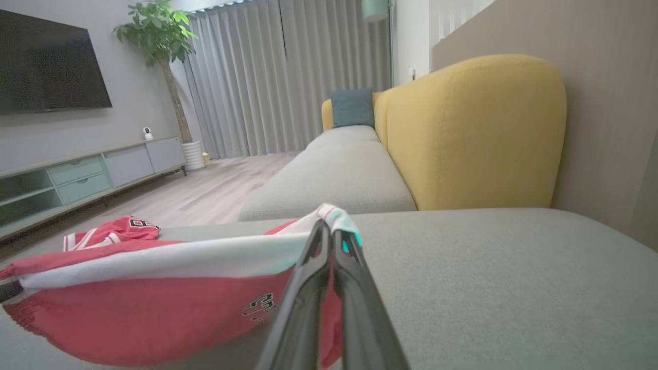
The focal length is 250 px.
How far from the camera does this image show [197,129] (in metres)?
3.928

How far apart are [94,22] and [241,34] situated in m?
1.698

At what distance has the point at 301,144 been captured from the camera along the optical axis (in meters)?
3.949

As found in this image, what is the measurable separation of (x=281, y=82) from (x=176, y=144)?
1697 millimetres

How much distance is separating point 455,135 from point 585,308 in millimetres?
428

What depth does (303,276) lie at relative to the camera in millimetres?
76

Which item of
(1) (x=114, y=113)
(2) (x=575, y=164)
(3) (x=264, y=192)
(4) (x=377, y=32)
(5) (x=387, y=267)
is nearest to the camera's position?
(5) (x=387, y=267)

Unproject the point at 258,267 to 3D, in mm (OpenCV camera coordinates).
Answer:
(-34, 30, 122)

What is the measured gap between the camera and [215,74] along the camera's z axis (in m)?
3.711

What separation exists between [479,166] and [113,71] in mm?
3519

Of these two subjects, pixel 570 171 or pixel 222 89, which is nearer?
pixel 570 171

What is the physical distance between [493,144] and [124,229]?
0.864 meters

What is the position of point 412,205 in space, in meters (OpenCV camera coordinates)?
(0.244, 0.001, 0.748)

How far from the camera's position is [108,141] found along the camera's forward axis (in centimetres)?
249.0

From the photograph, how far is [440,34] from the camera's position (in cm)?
160.0

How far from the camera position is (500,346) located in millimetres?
236

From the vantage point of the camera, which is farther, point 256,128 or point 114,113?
point 256,128

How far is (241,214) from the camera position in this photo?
79.4 centimetres

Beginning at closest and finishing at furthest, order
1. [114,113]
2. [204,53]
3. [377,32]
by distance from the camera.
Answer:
[114,113]
[377,32]
[204,53]

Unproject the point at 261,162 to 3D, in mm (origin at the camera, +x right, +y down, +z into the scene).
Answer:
(-931, -594, 3467)

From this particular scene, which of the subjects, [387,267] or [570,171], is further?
[570,171]

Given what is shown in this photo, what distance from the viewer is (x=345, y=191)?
783 millimetres

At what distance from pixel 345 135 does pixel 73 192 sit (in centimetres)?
216.3
